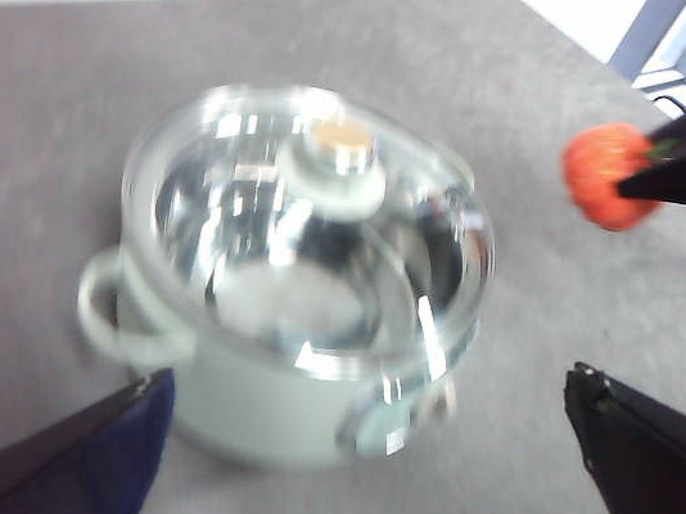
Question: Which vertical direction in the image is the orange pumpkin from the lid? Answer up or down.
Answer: up

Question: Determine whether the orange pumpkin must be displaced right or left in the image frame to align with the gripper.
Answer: left

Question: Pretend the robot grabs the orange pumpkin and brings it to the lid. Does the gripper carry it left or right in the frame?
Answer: left

